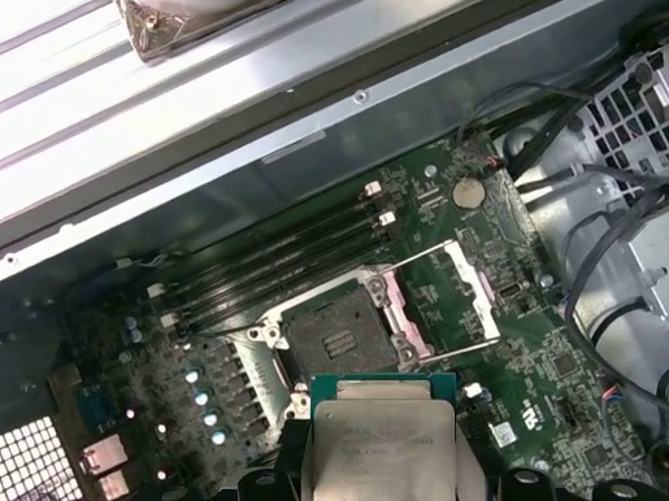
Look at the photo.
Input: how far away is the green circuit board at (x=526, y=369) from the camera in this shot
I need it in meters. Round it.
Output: 0.32
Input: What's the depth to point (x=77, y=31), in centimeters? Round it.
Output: 38
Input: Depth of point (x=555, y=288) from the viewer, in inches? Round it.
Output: 13
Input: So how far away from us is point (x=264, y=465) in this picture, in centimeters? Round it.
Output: 32
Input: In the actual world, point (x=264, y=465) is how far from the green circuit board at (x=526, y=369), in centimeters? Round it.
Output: 17
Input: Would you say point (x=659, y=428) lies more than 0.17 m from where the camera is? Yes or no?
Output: yes
